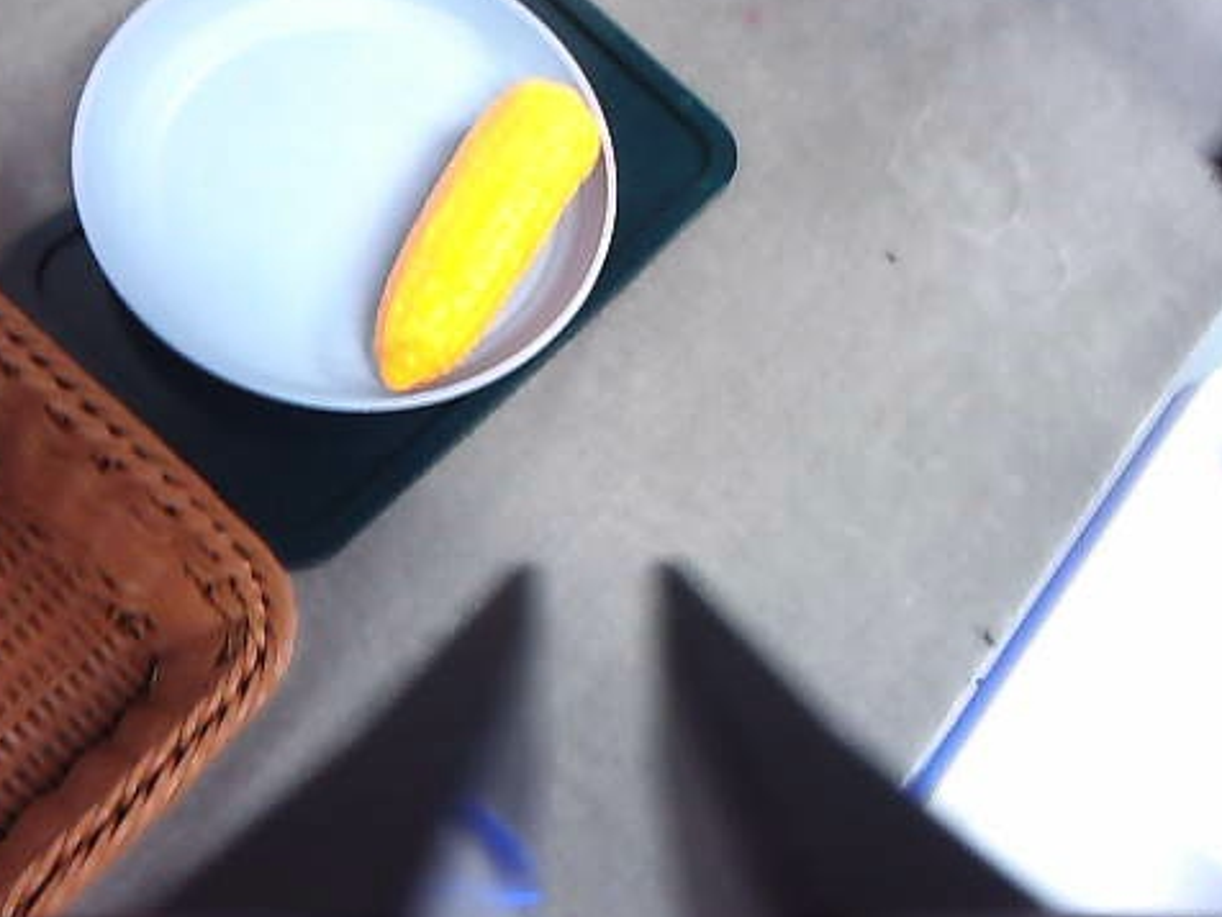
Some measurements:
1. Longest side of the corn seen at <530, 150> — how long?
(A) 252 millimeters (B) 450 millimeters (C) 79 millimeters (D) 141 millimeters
D
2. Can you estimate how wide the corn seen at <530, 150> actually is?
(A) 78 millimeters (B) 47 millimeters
B
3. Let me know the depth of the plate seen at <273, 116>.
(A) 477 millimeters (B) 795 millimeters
A
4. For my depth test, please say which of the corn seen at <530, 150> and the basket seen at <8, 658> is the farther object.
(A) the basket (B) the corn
B
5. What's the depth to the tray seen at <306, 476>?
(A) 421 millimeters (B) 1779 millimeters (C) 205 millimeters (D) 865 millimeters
A
